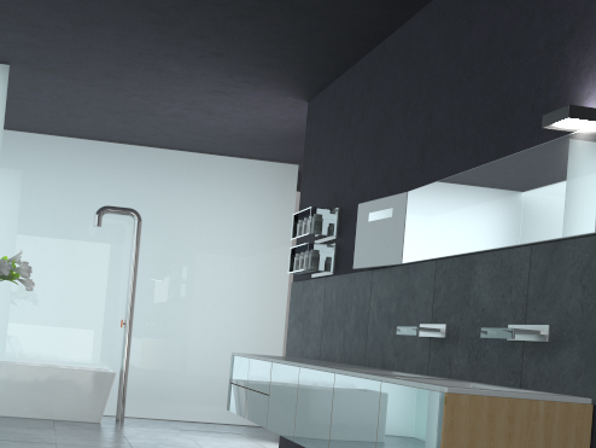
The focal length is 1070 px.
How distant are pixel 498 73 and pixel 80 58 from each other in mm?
5113

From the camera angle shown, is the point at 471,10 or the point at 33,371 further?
the point at 33,371

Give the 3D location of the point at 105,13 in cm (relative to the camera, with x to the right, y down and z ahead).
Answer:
(-159, -172, 890)

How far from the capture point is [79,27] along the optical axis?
935cm

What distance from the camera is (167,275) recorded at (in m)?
14.9

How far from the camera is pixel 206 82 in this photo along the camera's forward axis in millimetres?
11009

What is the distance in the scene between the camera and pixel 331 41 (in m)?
9.20

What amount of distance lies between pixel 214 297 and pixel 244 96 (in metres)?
4.30

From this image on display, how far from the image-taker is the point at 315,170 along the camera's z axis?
1089 cm

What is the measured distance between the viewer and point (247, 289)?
15111mm

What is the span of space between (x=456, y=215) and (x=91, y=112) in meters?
7.17

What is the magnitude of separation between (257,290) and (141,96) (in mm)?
4197

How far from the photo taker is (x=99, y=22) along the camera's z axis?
9.16 metres

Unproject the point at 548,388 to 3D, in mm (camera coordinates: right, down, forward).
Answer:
(1270, 834, 5437)

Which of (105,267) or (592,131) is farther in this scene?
(105,267)

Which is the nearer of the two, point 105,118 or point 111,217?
point 105,118

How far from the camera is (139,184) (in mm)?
14882

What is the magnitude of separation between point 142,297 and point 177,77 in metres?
4.69

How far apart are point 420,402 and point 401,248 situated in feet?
9.30

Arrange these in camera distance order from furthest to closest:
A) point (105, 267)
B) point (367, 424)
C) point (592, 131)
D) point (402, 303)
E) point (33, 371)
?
point (105, 267) → point (33, 371) → point (402, 303) → point (367, 424) → point (592, 131)

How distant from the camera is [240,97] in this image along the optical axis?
11538mm

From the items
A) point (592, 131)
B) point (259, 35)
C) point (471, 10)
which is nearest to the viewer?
point (592, 131)

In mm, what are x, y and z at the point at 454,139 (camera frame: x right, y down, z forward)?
(1033, -555, 7202)
